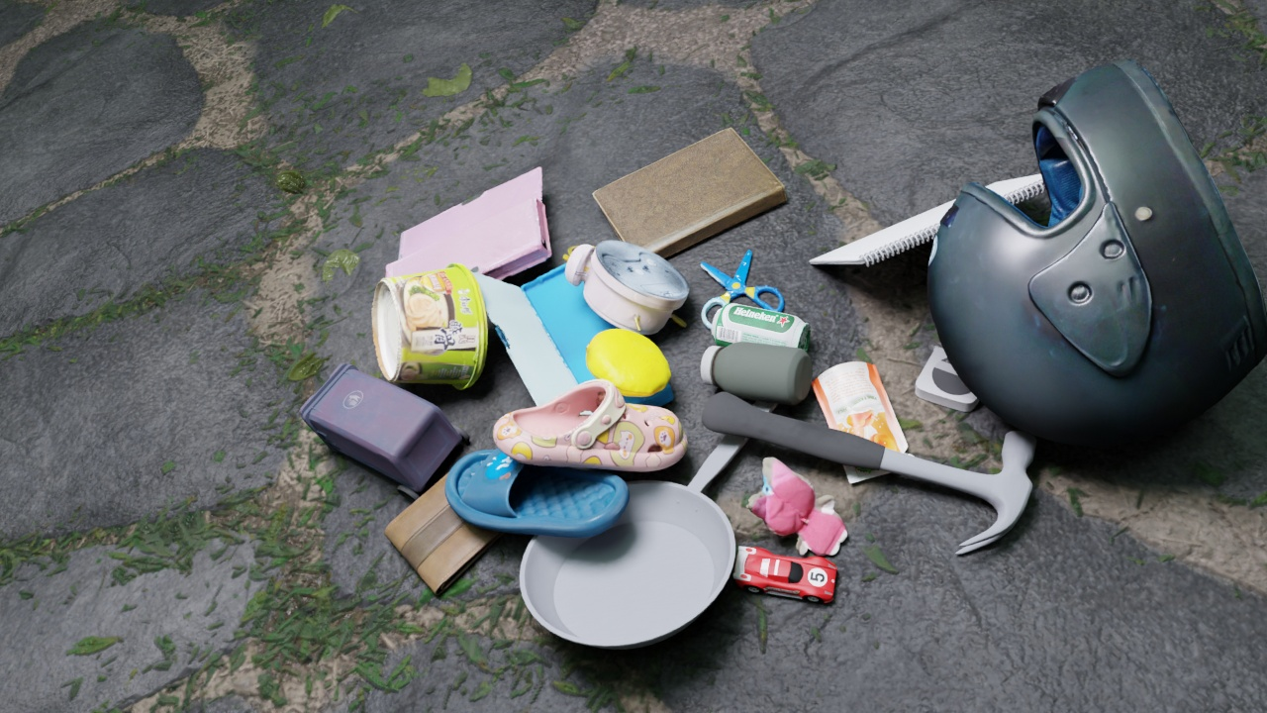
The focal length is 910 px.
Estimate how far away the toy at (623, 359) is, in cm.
95.4
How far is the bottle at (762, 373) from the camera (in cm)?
95.0
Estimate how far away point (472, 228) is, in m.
1.156
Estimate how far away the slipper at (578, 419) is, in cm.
89.0
